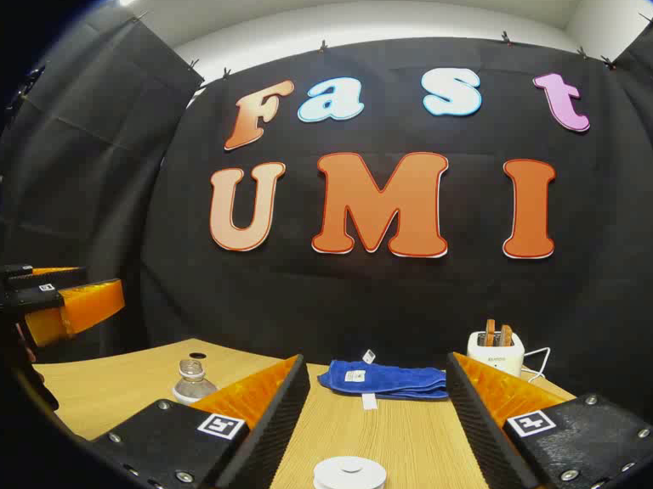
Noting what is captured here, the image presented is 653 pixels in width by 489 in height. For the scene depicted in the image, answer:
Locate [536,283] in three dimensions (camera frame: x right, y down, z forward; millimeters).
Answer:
(522, 118, 530)

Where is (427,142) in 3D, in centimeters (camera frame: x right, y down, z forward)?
(26.7, -32.2, 65.9)

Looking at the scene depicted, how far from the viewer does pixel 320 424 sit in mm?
410

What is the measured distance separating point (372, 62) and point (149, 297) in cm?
137.3

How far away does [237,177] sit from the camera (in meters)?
0.851

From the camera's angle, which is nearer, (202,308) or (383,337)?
(383,337)

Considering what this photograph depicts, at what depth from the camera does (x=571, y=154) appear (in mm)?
484

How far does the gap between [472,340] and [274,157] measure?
816 millimetres

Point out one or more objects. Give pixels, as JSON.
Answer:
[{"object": "teacup lid", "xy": [349, 478]}]

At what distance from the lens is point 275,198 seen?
80.2cm

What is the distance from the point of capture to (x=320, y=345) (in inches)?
29.08

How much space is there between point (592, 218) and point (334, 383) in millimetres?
834

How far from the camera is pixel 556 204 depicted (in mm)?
504

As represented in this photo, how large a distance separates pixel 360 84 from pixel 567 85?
77.0 cm

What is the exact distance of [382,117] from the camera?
2.374 ft

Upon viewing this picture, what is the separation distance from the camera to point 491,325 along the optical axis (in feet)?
1.614

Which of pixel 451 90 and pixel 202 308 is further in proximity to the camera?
pixel 202 308
